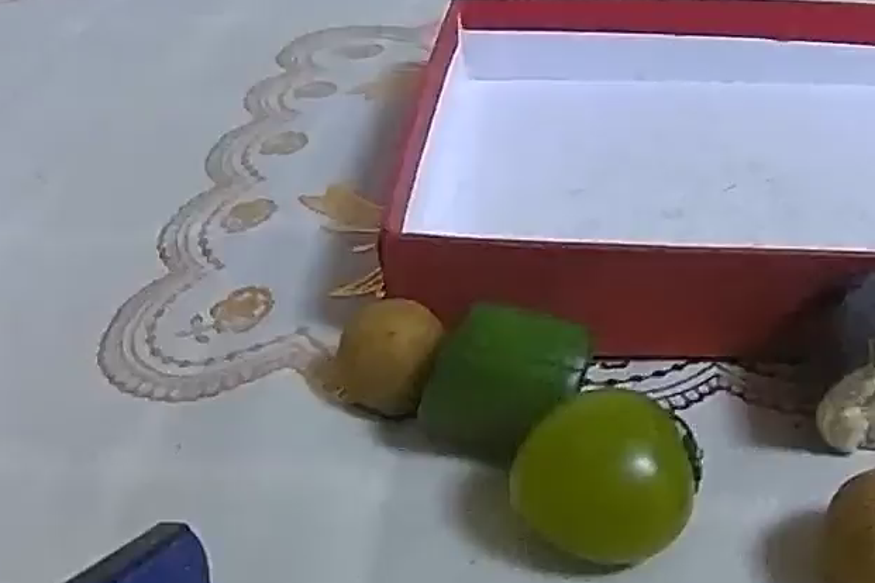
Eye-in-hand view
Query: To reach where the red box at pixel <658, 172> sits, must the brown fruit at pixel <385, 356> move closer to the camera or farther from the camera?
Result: Farther.
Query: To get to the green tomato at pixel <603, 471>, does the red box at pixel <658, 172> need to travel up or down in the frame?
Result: Down.
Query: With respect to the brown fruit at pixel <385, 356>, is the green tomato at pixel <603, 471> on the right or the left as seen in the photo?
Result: Right.
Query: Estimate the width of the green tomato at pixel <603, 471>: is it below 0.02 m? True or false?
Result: False.
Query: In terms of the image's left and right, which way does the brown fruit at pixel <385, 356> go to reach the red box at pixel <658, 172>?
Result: Right.
